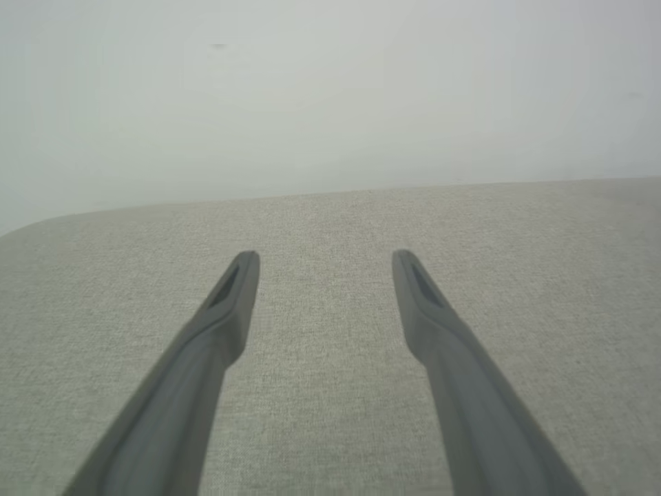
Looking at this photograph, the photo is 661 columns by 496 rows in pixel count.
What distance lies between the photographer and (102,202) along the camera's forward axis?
1.945 ft

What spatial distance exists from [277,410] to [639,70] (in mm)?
696

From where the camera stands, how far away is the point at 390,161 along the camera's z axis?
0.559 metres

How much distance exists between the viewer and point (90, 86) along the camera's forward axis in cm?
48.2

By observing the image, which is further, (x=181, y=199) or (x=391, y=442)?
(x=181, y=199)

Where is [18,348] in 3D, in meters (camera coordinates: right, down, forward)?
(-0.214, 0.069, 0.228)

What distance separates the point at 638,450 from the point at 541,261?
0.143 meters

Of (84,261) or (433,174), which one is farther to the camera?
(433,174)

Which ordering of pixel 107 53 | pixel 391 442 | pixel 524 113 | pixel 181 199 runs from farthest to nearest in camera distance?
pixel 181 199 → pixel 524 113 → pixel 107 53 → pixel 391 442

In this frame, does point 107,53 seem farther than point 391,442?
Yes

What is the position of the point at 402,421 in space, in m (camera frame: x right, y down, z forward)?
(0.037, 0.089, 0.174)

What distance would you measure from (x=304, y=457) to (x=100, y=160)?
58.5cm

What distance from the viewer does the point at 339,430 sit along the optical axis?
0.567 feet

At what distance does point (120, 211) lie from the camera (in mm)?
408

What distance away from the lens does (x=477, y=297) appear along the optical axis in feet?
0.777

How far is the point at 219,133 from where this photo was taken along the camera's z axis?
0.527m

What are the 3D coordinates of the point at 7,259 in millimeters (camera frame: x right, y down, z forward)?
(-327, 12, 335)

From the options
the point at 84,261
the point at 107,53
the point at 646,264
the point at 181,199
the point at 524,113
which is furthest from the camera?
the point at 181,199

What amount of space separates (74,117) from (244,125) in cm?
26.2

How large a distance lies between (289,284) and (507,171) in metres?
0.491

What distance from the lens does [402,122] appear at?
0.523 m

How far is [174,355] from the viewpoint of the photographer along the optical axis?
0.231ft

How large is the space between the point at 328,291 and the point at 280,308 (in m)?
0.037
